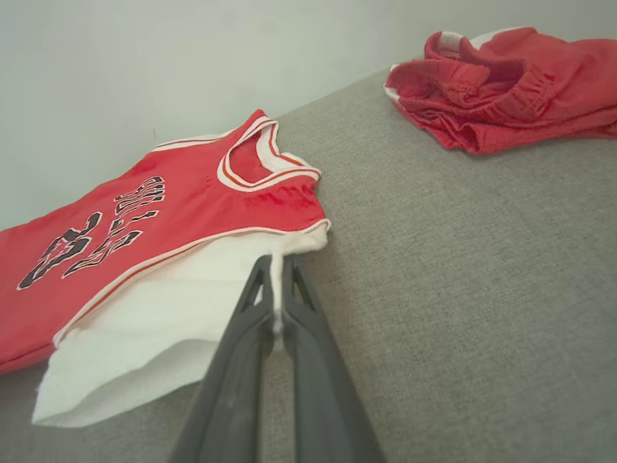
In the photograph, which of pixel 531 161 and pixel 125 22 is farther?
pixel 125 22

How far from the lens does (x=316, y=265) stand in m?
0.20

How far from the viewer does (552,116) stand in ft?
0.67

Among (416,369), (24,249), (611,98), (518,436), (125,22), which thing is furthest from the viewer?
(125,22)

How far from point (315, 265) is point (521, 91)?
0.524 feet

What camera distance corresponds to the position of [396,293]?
0.17 meters

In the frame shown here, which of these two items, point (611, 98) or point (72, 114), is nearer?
point (611, 98)

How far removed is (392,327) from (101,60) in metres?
0.58

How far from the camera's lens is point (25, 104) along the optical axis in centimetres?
49.2

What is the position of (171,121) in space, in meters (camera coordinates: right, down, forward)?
(-0.242, -0.193, 0.556)

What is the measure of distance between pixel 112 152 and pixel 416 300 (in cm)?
60.4

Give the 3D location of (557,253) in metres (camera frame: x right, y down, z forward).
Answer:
(0.126, 0.011, 0.164)

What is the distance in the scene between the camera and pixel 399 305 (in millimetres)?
166

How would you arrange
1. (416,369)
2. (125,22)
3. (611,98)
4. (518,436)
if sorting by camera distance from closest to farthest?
(518,436), (416,369), (611,98), (125,22)

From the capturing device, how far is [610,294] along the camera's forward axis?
0.471 feet

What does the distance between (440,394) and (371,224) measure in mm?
106

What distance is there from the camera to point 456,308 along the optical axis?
0.517ft

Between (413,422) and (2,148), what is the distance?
74.3 cm

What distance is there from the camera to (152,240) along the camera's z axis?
9.59 inches

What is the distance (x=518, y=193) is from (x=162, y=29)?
526mm

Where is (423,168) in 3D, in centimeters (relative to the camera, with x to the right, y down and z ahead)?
(8.0, -4.4, 23.2)

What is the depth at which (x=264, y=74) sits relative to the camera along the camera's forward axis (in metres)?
0.54

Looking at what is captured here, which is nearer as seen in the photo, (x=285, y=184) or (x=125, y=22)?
(x=285, y=184)
